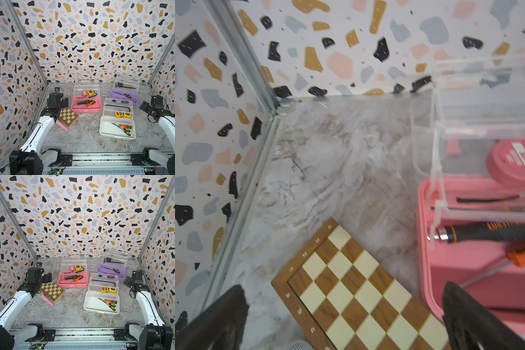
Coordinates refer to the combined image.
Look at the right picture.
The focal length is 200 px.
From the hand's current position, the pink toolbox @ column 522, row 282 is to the right.
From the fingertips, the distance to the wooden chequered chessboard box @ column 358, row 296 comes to 17.8 cm.
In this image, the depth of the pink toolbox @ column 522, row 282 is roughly 25.5 cm.
